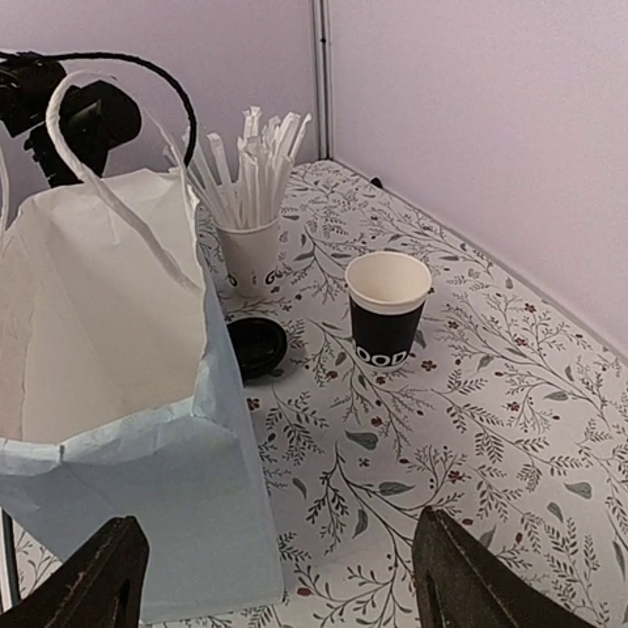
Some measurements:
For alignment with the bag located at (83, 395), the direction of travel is left.
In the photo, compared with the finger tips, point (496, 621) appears lower.
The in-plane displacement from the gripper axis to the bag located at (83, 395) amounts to 14.3 cm left and 10.6 cm down.
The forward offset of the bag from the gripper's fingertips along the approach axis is 19.7 cm.
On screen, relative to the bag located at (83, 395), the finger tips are lower.
